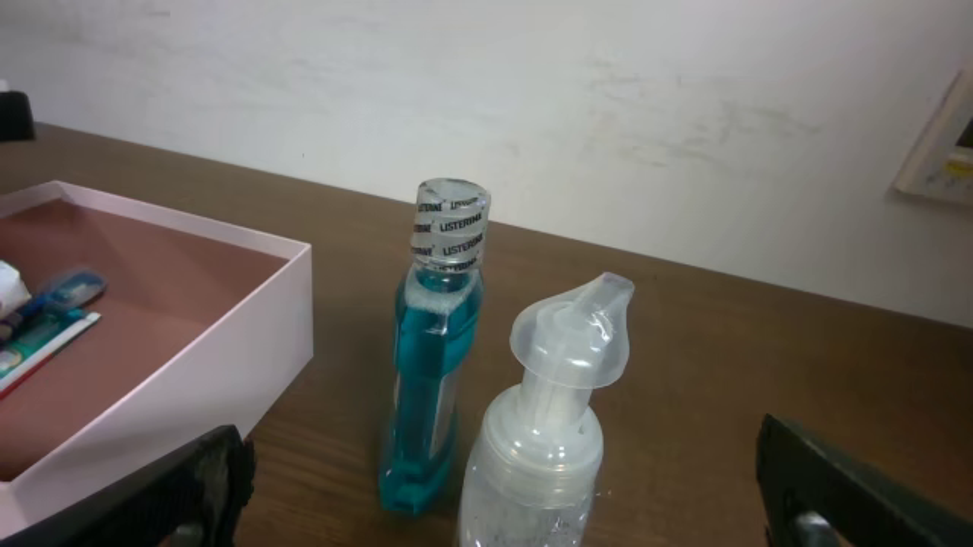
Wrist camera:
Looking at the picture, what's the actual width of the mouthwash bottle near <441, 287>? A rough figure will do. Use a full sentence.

The span of the mouthwash bottle near <441, 287> from edge to edge is 3 cm.

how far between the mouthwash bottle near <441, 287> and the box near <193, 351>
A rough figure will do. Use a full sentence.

The mouthwash bottle near <441, 287> and the box near <193, 351> sit about 12 cm from each other.

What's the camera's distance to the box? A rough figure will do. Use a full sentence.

The estimated depth of the box from the camera is 22 cm.

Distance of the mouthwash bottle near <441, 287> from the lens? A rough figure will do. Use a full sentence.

Seen from the camera, the mouthwash bottle near <441, 287> lies at a depth of 21 cm.

